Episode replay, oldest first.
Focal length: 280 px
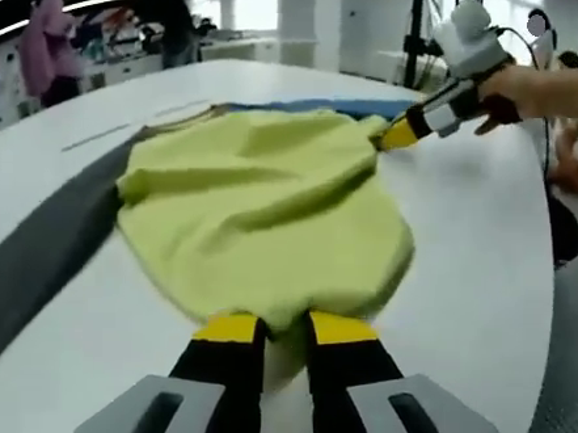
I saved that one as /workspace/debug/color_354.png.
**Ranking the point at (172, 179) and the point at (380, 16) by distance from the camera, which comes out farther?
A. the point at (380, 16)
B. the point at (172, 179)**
A

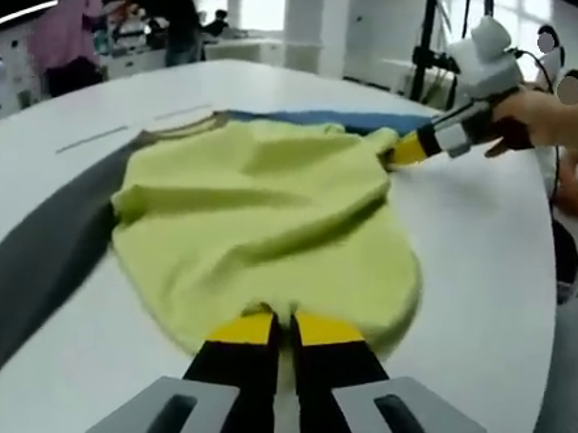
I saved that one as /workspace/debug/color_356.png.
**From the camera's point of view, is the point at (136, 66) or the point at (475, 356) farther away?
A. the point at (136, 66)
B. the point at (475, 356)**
A

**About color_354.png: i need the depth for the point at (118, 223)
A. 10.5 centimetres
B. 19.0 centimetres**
B

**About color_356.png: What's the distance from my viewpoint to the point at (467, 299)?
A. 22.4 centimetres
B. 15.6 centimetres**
B

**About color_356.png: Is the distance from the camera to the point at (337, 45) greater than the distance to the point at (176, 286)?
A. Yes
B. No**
A

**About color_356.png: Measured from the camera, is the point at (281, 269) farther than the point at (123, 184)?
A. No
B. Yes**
A

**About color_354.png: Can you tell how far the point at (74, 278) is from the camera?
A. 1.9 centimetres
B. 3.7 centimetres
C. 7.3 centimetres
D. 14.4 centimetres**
D

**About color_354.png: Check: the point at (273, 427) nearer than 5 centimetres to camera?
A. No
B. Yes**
A

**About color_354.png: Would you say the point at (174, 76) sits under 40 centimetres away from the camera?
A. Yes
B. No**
B

